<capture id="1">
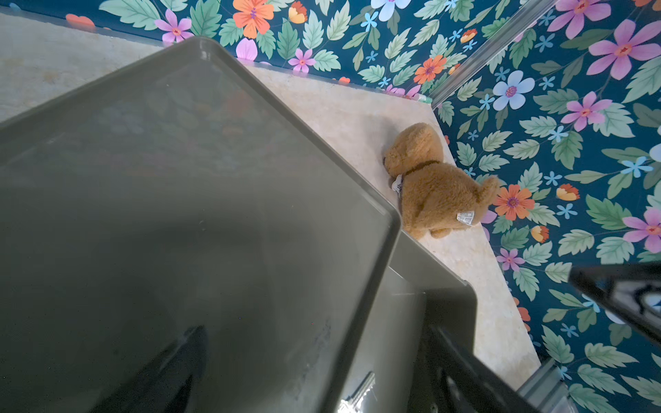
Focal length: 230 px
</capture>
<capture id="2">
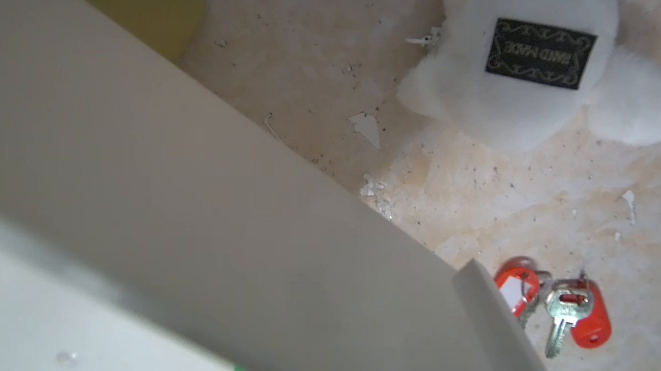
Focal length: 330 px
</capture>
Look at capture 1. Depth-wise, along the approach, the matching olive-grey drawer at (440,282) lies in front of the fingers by 0.112 m.
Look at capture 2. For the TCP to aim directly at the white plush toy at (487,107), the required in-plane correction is 0.054 m to the right and 0.047 m up.
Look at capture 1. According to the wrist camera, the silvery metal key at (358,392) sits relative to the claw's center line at 0.126 m down.
